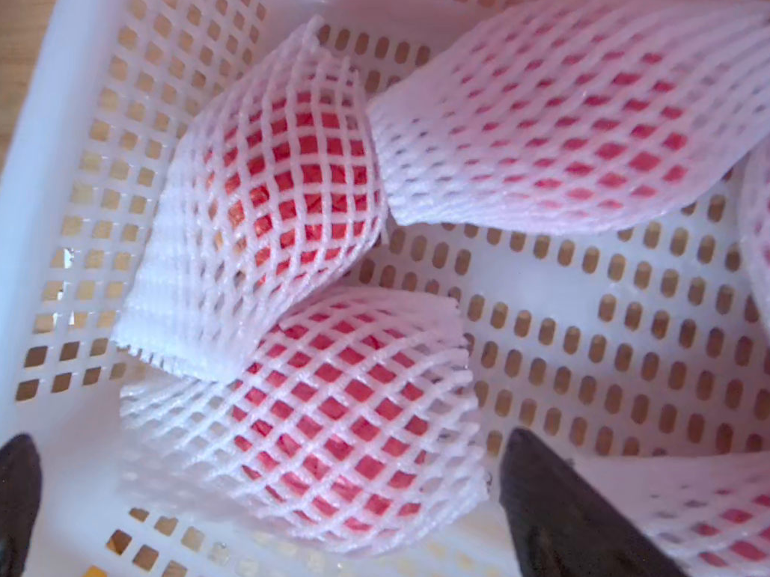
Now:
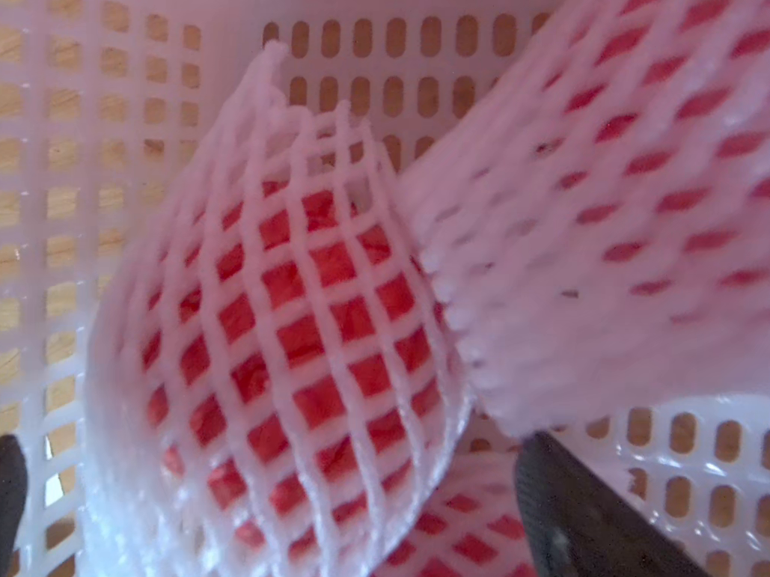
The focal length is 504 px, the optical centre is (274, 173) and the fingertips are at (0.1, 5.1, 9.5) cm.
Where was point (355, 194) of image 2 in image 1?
[346, 98]
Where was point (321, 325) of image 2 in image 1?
[318, 141]
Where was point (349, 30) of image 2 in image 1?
[335, 34]
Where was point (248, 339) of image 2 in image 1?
[282, 136]
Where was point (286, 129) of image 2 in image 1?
[316, 57]
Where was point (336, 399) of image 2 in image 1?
[318, 175]
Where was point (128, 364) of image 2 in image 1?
[215, 138]
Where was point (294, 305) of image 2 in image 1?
[307, 128]
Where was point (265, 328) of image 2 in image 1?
[291, 133]
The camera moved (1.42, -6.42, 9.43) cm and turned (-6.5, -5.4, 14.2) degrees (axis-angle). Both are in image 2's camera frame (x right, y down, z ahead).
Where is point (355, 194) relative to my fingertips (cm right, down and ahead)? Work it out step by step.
Match in image 1: (346, 98)
Lens distortion: small
Corrected for the turn = (346, 98) rotated by (6.5, 5.4, -14.2) degrees = (368, 15)
Disparity in y = 15 - 194 = -179 px
Pixels from centre = 15 - 173 = -158 px
Depth = (focal length · move down - pixels from centre · move ahead) / disparity = (504 · (-6.42) - (-158) · 9.43) / (-179) = (-3235.68 - (-1489.94)) / (-179) = -1745.74 / (-179) = 9.8 cm
Right of the camera = (x - centre x) · depth / focal length = (355 - 274) · 9.8 / 504 = 1.6 cm
Down from the camera = (y - centre y) · depth / focal length = (194 - 173) · 9.8 / 504 = 0.4 cm
From the fingertips = (right, down, depth) - fingertips = (1.6, 0.4, 9.8) - (0.1, 5.1, 9.5) = (1.5, -4.7, 0.3) cm
Between the fingers? no
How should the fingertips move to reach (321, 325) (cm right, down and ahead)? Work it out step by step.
Match in image 1: (318, 141)
Lens distortion: small
Corrected for the turn = (318, 141) rotated by (6.5, 5.4, -14.2) degrees = (350, 67)
Disparity in y = 67 - 325 = -258 px
Pixels from centre = 67 - 173 = -106 px
Depth = (focal length · move down - pixels from centre · move ahead) / disparity = (504 · (-6.42) - (-106) · 9.43) / (-258) = (-3235.68 - (-999.58)) / (-258) = -2236.1 / (-258) = 8.7 cm
Right of the camera = (x - centre x) · depth / focal length = (321 - 274) · 8.7 / 504 = 0.8 cm
Down from the camera = (y - centre y) · depth / focal length = (325 - 173) · 8.7 / 504 = 2.6 cm
From the fingertips = (right, down, depth) - fingertips = (0.8, 2.6, 8.7) - (0.1, 5.1, 9.5) = (0.7, -2.5, -0.8) cm
Between the fingers? no
